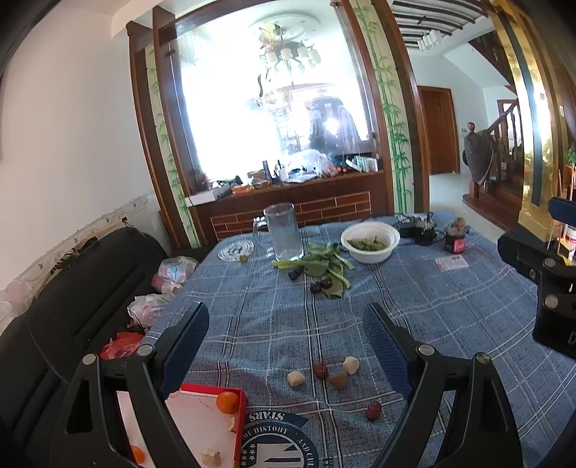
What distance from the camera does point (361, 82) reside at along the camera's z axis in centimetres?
101.1

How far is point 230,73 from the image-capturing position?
108.1 cm

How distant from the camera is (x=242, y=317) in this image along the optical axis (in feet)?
1.419

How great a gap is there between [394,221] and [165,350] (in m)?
0.732

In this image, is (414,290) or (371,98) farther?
(371,98)

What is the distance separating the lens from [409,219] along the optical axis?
650mm

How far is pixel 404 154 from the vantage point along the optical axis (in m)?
1.153

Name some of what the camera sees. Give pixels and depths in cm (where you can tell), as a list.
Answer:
- card (451, 263): 42.1 cm
- glass mug (283, 232)
- black sofa (72, 306)
- red box (202, 424): 21.6 cm
- small red jar (455, 241): 43.8 cm

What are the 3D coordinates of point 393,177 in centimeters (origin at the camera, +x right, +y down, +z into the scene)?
(67.1, -41.2, 122.2)

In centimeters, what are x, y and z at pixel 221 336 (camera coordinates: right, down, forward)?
(-12.3, 17.7, 38.9)

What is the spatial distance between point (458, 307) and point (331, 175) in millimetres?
965

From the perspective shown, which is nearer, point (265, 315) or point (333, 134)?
point (265, 315)

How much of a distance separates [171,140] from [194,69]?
0.560 metres

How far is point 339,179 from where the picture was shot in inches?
44.38

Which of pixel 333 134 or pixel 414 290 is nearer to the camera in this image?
pixel 414 290

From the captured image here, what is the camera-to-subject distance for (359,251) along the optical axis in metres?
0.485

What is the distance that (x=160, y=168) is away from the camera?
1325 mm

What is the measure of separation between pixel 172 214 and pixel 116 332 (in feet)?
3.208
